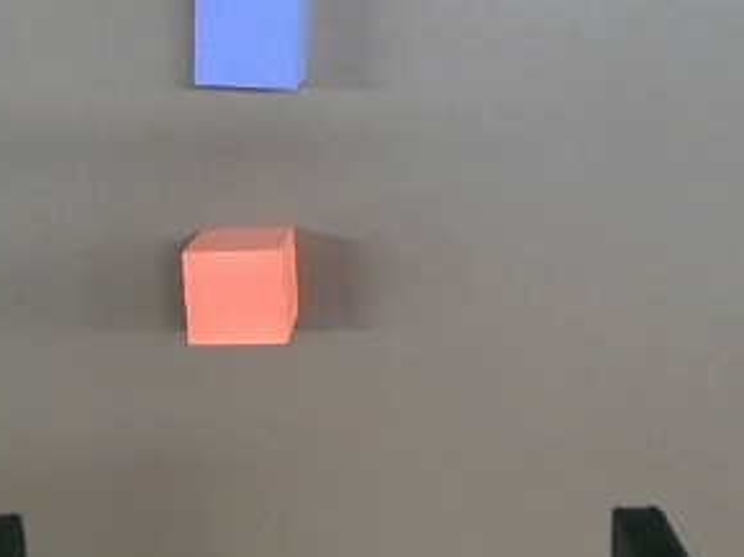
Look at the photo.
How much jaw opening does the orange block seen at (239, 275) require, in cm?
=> ~6.8 centimeters
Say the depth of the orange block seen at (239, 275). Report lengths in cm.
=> ~61.0 centimeters
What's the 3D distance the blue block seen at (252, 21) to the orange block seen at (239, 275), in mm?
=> ~155 millimeters
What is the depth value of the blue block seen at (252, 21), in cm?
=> ~57.8 centimeters
